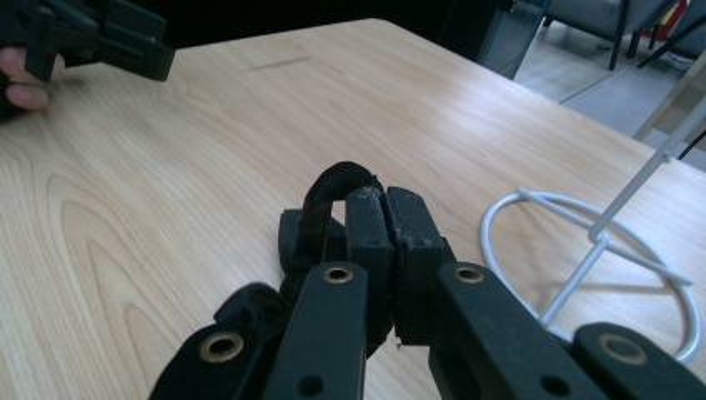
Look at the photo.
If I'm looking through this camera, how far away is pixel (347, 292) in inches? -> 2.6in
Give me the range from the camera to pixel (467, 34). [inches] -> 50.9in
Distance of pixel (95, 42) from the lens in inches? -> 8.1in
